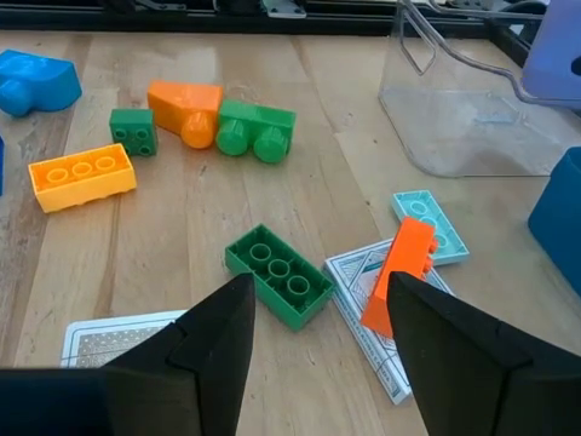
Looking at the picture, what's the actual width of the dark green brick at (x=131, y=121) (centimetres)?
roughly 3.2 centimetres

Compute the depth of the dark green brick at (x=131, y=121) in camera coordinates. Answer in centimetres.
roughly 29.9 centimetres

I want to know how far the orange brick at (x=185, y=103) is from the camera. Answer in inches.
roughly 12.8 inches

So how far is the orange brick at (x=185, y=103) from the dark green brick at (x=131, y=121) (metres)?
roughly 0.049 metres

